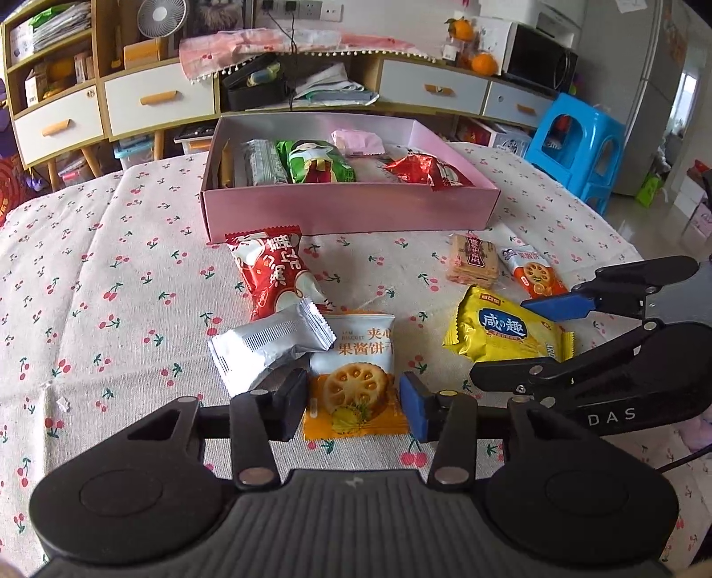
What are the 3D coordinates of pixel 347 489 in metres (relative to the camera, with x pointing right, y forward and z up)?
(-0.001, 0.056, -0.036)

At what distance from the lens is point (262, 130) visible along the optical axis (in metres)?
0.342

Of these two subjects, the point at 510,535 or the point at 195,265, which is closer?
the point at 510,535

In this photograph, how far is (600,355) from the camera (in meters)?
0.113

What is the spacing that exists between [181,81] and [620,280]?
110.1 cm

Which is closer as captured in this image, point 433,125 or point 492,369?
point 492,369

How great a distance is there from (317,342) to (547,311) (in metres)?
0.153

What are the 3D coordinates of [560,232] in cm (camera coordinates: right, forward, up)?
(24.0, 32.3, 8.1)

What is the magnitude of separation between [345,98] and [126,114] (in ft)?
2.359

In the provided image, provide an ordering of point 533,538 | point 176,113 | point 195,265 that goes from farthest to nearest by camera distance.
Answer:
point 176,113 → point 195,265 → point 533,538

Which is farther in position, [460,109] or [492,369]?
[460,109]

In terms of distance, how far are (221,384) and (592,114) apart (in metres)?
1.440

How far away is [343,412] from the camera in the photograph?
0.138 m

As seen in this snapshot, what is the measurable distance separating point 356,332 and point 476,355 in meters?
0.074

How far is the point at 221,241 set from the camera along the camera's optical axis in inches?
9.08

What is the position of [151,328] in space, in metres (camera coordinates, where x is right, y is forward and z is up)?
(-0.122, 0.174, -0.016)

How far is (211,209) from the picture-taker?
0.682 feet

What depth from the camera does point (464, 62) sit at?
991 mm

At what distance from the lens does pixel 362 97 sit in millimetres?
954

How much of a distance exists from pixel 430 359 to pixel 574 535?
0.152 meters

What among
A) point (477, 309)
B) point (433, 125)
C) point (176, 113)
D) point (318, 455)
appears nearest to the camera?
point (318, 455)

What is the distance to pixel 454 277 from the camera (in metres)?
0.232

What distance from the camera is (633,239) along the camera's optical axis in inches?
45.78
